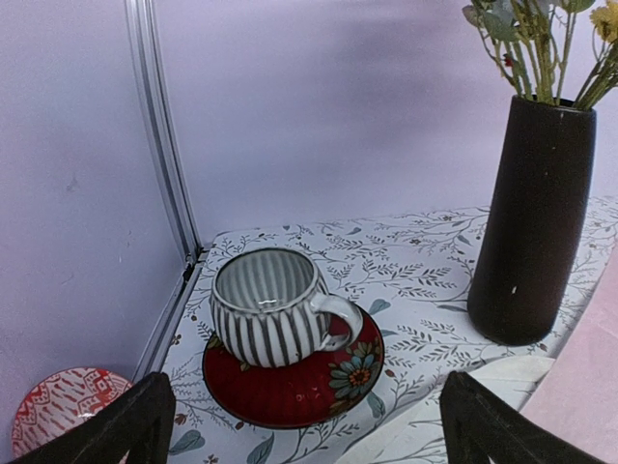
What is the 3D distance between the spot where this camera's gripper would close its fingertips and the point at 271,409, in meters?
0.161

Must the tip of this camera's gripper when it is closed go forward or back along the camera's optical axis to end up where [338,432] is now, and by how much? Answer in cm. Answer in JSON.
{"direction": "forward", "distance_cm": 11.9}

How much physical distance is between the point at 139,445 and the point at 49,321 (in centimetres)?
22.0

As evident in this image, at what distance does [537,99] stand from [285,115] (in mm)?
327

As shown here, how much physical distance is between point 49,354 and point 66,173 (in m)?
0.165

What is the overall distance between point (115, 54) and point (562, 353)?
22.93 inches

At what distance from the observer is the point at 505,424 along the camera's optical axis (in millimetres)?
58

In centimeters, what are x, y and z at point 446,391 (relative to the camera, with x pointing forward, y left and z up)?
(9.0, -4.5, -5.2)

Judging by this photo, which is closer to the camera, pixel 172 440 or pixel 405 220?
pixel 172 440

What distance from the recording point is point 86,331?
26.1cm

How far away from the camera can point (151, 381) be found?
0.272ft

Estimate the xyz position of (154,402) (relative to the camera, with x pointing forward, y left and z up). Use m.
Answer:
(0.081, 0.045, -0.051)

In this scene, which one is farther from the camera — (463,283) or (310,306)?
(463,283)

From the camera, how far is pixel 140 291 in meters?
0.375

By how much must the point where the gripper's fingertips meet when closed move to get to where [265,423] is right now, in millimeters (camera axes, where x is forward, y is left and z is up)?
(115, 30, -90)

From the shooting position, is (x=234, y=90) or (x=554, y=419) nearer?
(x=554, y=419)

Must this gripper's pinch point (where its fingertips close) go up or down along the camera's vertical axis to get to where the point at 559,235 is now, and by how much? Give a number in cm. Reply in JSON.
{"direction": "up", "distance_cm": 4.6}

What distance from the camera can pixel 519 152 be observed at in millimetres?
200

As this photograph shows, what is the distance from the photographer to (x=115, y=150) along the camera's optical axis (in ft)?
1.116

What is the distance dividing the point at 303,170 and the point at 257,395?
32.6cm

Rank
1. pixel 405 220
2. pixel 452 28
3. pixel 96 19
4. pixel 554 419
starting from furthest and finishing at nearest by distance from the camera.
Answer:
pixel 405 220 → pixel 452 28 → pixel 96 19 → pixel 554 419

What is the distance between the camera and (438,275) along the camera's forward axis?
36.5 centimetres

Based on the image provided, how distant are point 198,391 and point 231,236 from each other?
11.09 inches

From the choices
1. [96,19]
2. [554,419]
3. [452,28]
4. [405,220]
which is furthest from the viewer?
[405,220]

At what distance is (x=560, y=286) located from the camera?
8.61 inches

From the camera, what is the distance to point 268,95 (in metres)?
0.425

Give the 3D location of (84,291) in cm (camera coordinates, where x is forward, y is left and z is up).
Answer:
(26.9, 21.7, -6.2)
